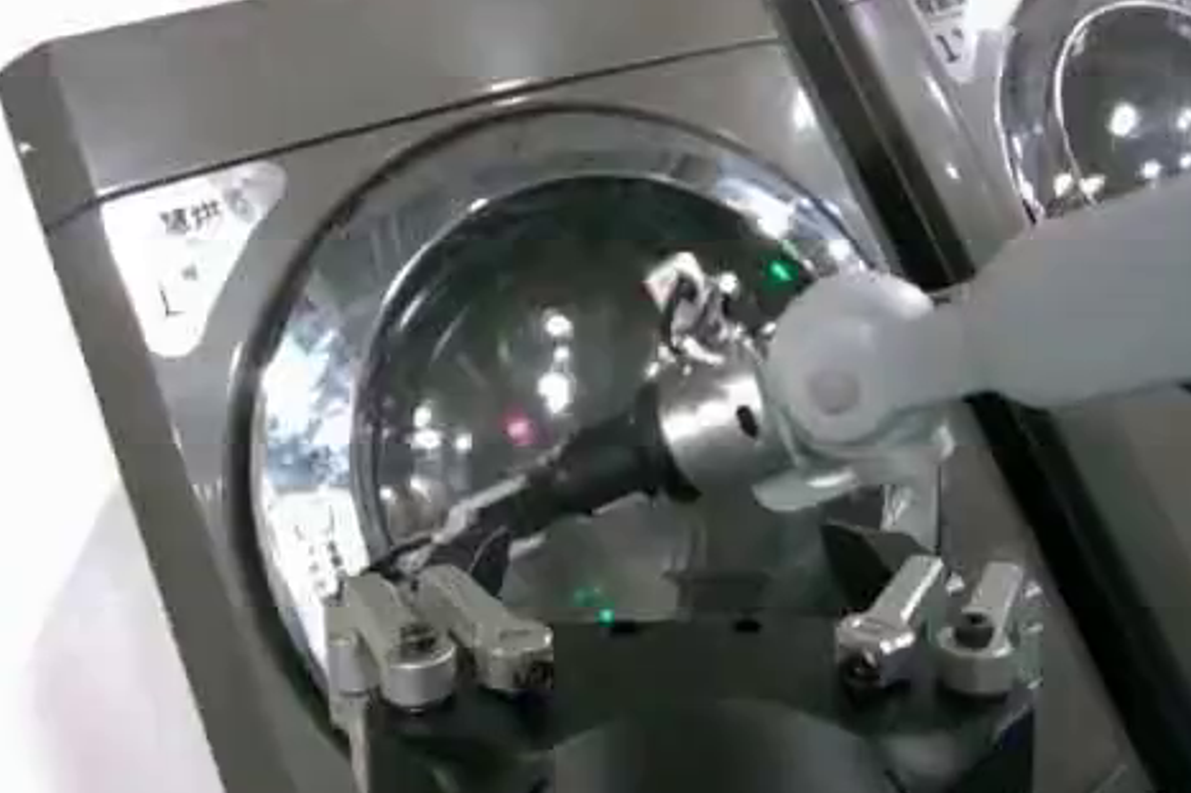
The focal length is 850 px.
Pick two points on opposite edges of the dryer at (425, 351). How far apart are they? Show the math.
Real size ≈ 68.4 cm
Opposite edges: (117, 451), (865, 209)
Size in the image = √((865 - 117)² + (451 - 209)²) = 786 px
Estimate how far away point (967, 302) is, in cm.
37.0
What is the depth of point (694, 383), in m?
0.434
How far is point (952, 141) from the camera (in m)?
0.964
